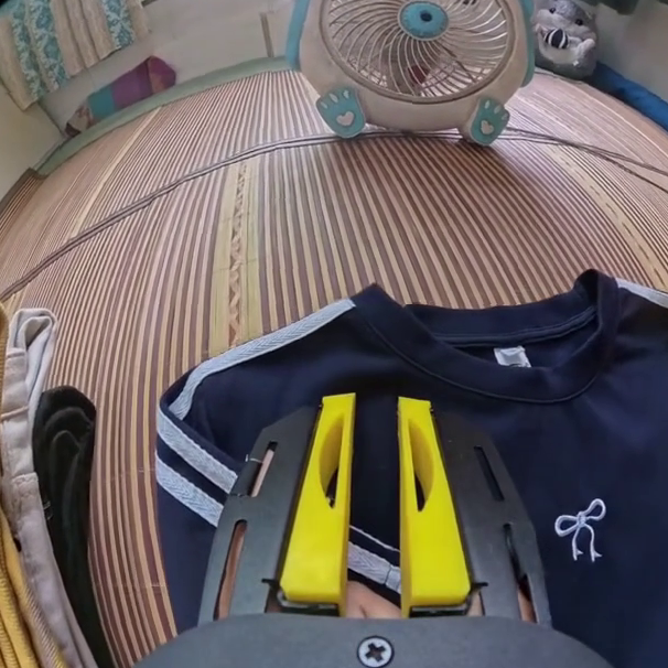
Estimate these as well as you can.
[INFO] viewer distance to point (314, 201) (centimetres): 27.9
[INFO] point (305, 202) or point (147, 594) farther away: point (305, 202)
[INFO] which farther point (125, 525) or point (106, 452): point (106, 452)
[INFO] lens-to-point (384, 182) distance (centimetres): 28.9
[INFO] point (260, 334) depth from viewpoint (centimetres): 20.5
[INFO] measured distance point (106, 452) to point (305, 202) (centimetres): 25.6
